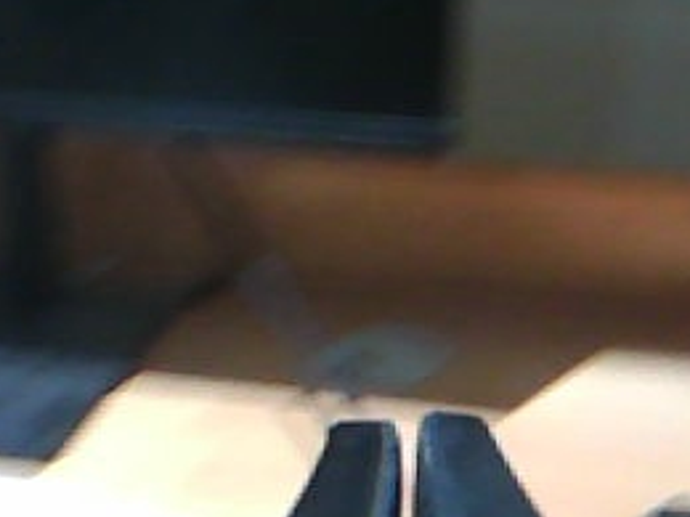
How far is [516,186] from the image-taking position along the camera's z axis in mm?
776

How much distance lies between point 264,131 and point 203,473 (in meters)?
0.168

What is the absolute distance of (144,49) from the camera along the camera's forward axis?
23.64 inches

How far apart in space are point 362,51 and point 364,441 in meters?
0.476

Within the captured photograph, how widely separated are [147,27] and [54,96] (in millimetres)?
60

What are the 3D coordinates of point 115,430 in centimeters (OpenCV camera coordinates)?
(-11.6, 8.7, 67.4)

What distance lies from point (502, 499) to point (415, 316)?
678 millimetres

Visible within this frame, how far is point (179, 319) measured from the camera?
781 millimetres

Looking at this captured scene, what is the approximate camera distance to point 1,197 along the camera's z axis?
2.482 ft

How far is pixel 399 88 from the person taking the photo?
576 mm

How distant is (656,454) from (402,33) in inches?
9.71

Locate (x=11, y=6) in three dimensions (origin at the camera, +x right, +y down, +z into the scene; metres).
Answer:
(-0.154, -0.117, 0.610)

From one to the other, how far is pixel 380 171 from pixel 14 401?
0.826ft

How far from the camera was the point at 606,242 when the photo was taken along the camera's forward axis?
777mm

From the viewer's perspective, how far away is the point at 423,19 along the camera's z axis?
562 mm

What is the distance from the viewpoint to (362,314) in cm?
78.1

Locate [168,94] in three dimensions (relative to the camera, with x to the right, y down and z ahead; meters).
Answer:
(-0.081, -0.076, 0.605)

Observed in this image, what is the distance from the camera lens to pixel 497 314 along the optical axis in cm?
77.7
